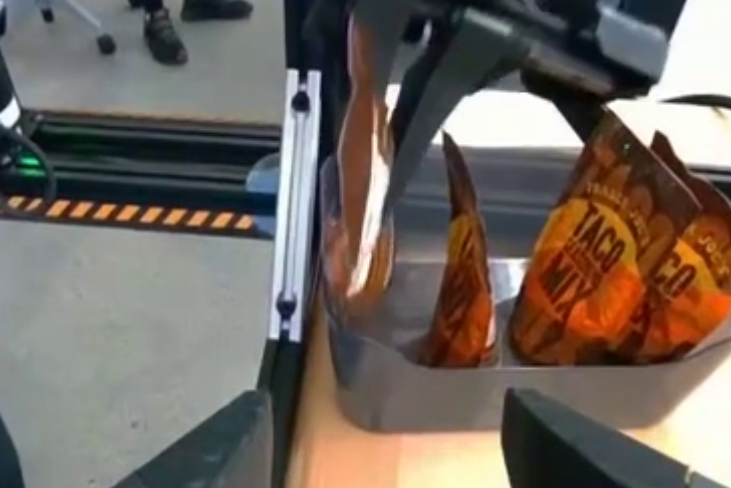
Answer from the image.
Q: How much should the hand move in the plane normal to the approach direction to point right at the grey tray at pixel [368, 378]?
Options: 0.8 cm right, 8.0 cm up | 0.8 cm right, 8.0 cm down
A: 0.8 cm right, 8.0 cm down
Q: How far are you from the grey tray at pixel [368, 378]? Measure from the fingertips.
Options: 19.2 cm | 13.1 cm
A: 19.2 cm
